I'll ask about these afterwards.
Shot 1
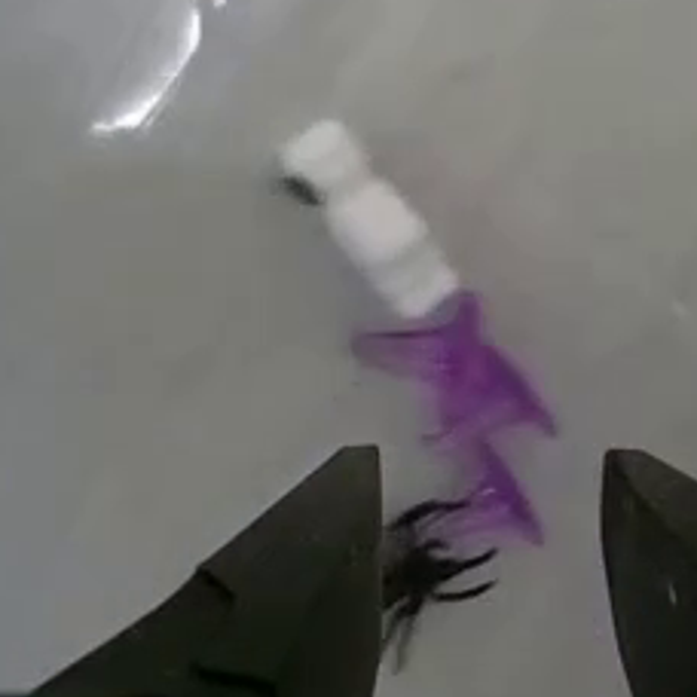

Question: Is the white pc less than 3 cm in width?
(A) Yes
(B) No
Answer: (A)

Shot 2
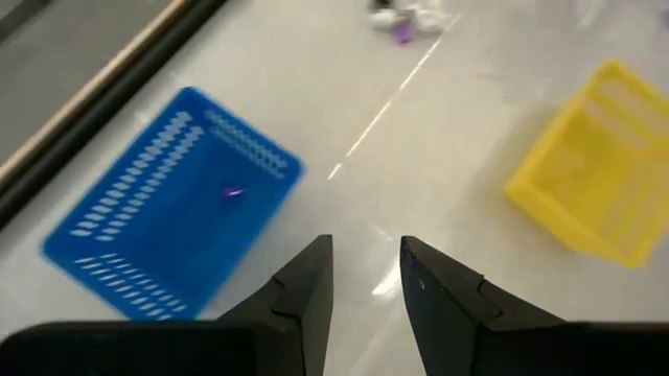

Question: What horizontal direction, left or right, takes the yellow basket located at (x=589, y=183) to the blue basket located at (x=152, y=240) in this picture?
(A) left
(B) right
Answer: (A)

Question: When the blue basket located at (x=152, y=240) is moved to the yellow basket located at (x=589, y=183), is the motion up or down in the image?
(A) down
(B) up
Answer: (B)

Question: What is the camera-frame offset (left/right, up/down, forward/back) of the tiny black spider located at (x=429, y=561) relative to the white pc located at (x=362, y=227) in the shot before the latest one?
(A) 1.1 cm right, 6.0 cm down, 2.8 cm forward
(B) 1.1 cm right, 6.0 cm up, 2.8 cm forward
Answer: (A)

